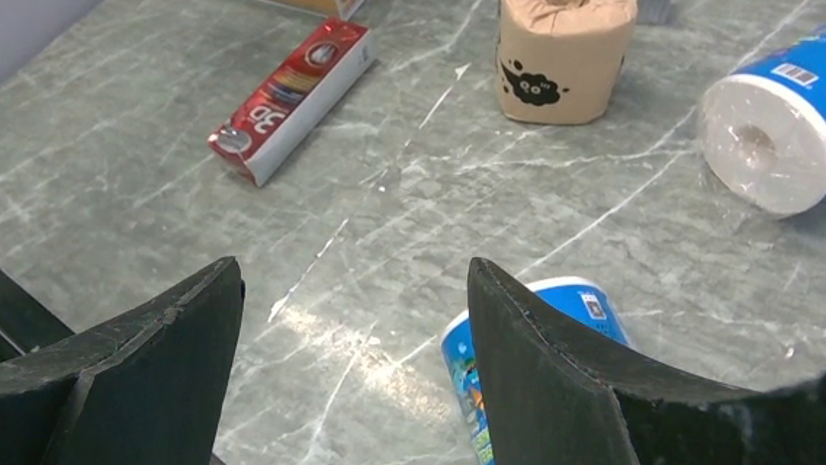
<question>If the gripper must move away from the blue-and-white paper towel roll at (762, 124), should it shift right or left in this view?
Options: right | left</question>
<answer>left</answer>
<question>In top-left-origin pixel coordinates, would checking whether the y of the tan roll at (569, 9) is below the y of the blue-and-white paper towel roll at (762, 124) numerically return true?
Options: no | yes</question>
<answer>yes</answer>
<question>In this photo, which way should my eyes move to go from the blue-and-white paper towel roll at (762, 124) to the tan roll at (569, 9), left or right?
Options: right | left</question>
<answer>left</answer>
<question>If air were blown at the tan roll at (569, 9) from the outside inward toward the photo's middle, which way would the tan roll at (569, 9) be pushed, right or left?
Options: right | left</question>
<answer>left</answer>
